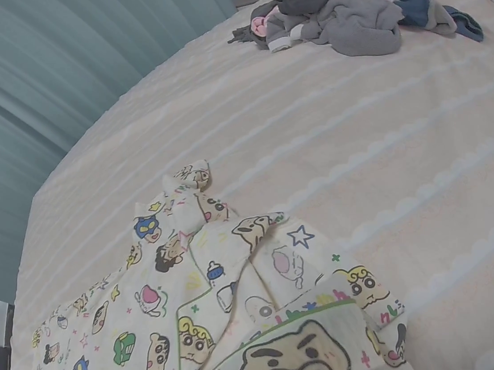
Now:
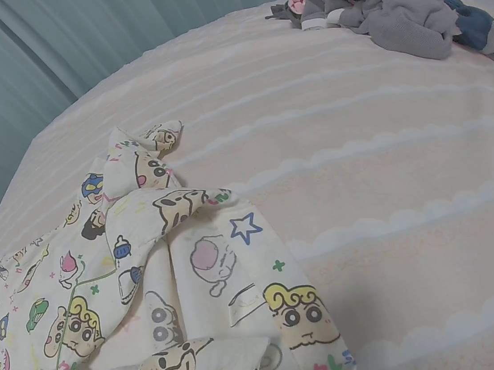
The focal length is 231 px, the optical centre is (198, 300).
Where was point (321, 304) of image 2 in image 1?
[371, 275]
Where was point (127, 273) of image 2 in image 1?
[226, 288]
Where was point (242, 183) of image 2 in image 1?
[284, 203]
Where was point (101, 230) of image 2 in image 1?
[174, 262]
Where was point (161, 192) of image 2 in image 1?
[230, 222]
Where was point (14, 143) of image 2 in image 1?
[13, 205]
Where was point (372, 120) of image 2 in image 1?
[363, 132]
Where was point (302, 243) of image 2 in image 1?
[345, 239]
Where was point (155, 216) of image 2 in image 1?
[240, 241]
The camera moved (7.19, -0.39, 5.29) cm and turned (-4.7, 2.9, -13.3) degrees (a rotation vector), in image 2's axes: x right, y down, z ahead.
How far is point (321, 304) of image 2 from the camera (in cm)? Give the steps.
Match in image 1: (371, 275)
Lens distortion: too large to triangulate
Depth by eye ≈ 12.4 cm
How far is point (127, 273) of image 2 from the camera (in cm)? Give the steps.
Match in image 1: (226, 288)
Lens distortion: small
Corrected for the turn = (226, 288) rotated by (4.7, -2.9, 13.3) degrees = (219, 275)
Parallax in x = 219 - 127 = 92 px
Pixels from centre = 219 - 198 = 21 px
Depth = (focal length * move right - pixels from centre * move ahead) / parallax = (231 * 7.19 - 21 * 5.29) / 92 = (1660.89 - 111.09) / 92 = 1549.8 / 92 = 16.8 cm
